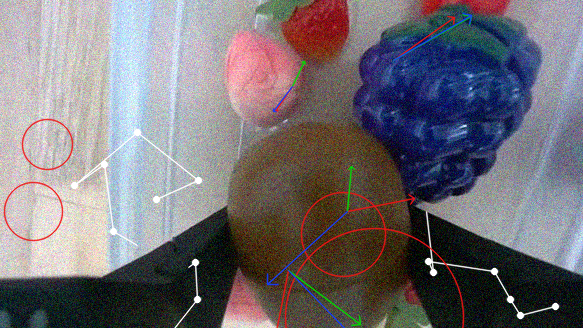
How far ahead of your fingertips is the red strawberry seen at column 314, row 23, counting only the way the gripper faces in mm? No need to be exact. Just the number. 9
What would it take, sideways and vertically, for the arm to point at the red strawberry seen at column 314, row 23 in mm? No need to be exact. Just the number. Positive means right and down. -3, -66
